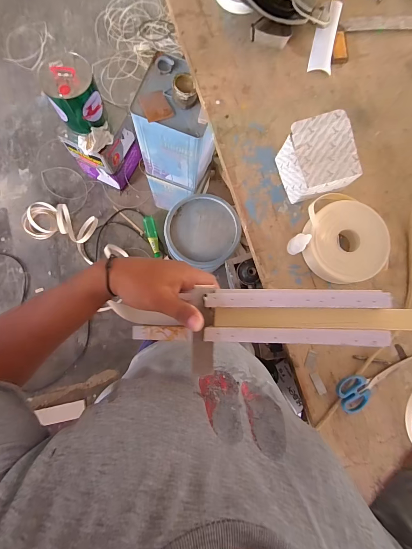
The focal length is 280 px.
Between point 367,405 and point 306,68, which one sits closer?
point 367,405

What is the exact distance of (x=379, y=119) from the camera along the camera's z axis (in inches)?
26.89

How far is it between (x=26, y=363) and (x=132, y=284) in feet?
0.531

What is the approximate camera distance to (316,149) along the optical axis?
56.3cm

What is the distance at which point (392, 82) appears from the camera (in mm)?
701

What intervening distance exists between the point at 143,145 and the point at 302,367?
878 millimetres

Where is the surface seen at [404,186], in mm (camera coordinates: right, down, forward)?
(467, -206, 650)

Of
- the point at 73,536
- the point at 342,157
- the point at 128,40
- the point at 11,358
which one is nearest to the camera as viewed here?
the point at 73,536

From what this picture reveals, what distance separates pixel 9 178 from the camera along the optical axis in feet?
4.871

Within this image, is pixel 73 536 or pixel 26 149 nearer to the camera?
pixel 73 536

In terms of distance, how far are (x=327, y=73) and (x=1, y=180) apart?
161.1cm

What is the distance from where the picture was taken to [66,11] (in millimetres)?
1677

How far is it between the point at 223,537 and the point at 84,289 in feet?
0.793

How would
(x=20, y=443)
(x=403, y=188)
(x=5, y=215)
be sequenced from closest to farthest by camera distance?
(x=20, y=443), (x=403, y=188), (x=5, y=215)

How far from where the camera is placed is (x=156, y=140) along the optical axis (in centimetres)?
89.5

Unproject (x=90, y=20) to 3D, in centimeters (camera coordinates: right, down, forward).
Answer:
(-69.4, -152.5, 165.5)

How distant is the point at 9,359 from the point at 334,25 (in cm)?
99.0

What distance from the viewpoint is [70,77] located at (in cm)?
100.1

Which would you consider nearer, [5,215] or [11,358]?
[11,358]

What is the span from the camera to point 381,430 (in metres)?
0.595

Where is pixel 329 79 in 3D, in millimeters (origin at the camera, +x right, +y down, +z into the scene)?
(311, -492, 694)

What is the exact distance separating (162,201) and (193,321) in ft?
3.979

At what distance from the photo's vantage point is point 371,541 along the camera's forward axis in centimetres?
21.9
